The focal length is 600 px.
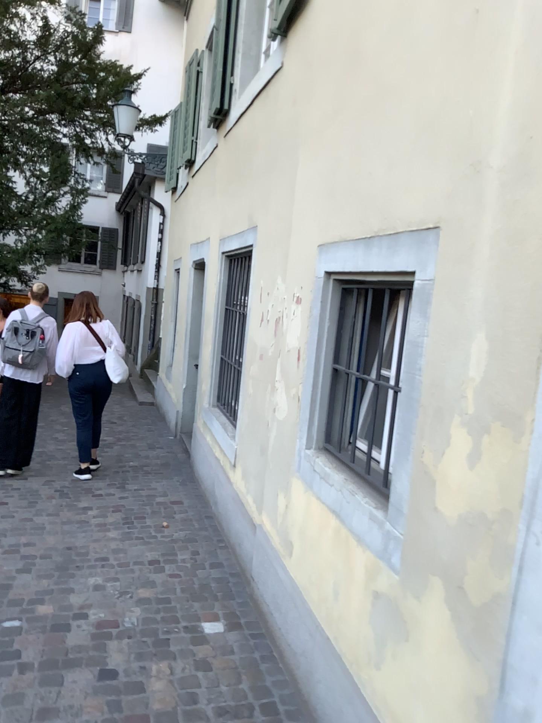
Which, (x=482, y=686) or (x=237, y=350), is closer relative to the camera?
(x=482, y=686)

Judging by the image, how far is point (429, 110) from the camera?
1762 millimetres

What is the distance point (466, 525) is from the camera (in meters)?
1.44

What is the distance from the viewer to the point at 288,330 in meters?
3.15

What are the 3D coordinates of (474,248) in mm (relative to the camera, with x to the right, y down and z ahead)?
(510, -262, 1492)

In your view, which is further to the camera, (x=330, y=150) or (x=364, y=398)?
(x=330, y=150)

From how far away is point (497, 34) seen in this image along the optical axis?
4.73 ft

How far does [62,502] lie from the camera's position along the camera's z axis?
460cm

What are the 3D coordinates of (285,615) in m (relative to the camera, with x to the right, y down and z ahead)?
(0.07, 1.18, 2.69)

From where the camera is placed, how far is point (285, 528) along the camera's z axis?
2857mm

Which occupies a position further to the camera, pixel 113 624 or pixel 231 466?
pixel 231 466

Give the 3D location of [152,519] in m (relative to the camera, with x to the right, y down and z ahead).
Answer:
(-0.86, 1.21, 4.35)

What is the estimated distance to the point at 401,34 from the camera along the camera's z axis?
1969 mm

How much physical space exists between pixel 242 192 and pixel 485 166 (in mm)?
3159

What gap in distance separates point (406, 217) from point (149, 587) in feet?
8.13

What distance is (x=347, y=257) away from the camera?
2365 mm

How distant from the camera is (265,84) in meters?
3.90

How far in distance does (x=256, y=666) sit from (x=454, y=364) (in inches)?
70.6

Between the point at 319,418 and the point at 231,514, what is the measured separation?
159 centimetres

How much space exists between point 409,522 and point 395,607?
27cm

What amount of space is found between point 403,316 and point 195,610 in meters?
1.98

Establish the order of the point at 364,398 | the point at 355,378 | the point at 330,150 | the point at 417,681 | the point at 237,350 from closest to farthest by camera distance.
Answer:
1. the point at 417,681
2. the point at 364,398
3. the point at 355,378
4. the point at 330,150
5. the point at 237,350

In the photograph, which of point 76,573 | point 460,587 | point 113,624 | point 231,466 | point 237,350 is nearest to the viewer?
point 460,587
